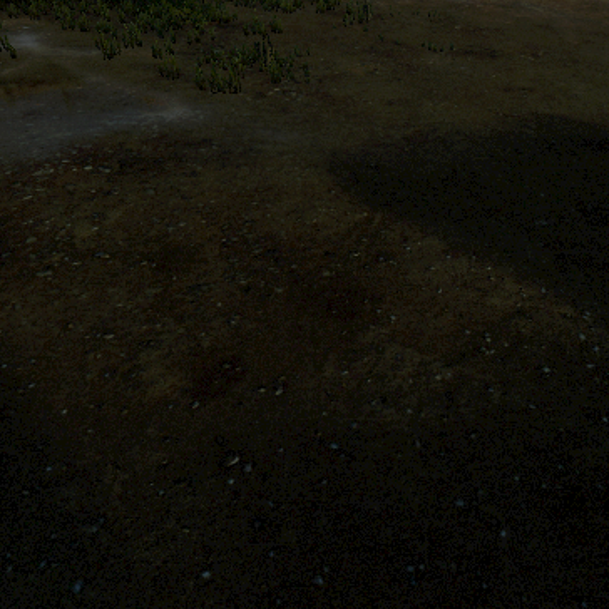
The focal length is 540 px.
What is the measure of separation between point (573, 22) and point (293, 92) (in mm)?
12055

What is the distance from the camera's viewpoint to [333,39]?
14.4 m

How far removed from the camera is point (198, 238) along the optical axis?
6.00 metres

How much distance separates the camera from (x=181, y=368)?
14.1 ft

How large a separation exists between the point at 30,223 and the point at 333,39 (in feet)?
35.8

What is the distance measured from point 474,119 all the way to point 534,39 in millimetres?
7925

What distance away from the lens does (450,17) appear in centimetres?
1720

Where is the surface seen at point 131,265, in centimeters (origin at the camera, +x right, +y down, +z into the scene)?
(-172, -38, 559)

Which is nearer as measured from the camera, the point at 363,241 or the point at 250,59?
the point at 363,241

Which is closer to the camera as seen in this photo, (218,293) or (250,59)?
(218,293)

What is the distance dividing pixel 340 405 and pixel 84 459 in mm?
1765

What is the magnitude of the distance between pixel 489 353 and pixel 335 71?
9333 mm

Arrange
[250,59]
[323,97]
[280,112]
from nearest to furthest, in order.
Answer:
[280,112] < [323,97] < [250,59]

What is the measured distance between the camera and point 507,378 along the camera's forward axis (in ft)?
13.4

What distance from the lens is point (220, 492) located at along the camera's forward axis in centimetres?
337

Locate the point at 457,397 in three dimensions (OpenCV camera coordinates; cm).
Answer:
(117, 71, 396)

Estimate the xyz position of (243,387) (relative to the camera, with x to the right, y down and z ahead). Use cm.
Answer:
(-46, 65, 416)

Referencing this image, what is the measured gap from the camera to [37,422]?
3895 mm

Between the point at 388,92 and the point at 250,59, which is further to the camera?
the point at 250,59

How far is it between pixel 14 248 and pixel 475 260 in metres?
4.74

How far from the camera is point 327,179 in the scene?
7.10 meters

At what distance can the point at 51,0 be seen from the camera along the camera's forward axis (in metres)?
17.1

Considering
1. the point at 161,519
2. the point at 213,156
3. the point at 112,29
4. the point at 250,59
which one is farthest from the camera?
the point at 112,29
